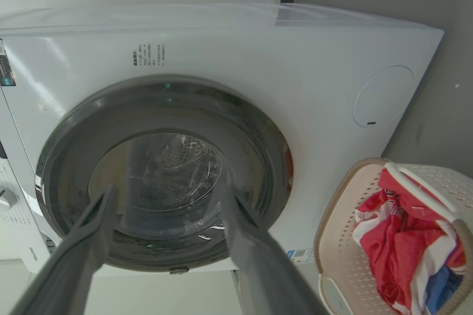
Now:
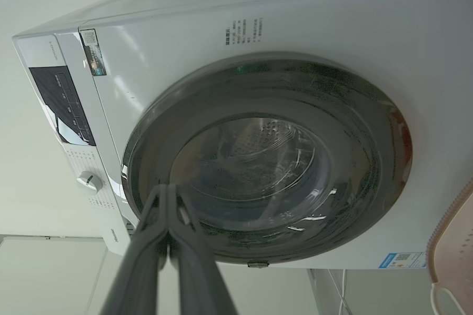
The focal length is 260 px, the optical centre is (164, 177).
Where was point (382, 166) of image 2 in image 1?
[272, 176]
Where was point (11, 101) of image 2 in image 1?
out of view
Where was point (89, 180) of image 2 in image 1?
[0, 195]
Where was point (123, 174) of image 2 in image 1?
[37, 186]
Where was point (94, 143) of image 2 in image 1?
[5, 156]
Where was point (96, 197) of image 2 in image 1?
[9, 214]
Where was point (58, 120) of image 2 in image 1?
out of view
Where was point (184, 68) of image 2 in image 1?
[97, 84]
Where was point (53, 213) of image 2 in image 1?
out of view
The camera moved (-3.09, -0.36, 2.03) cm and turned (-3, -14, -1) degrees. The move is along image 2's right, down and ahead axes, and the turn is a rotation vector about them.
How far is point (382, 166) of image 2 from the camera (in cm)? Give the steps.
Match in image 1: (272, 176)
Lens distortion: too large to triangulate
Depth by eye ~ 39.5 cm
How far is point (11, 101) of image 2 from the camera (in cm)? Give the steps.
Match in image 1: out of view, so can't triangulate
Depth by eye ~ 110.1 cm
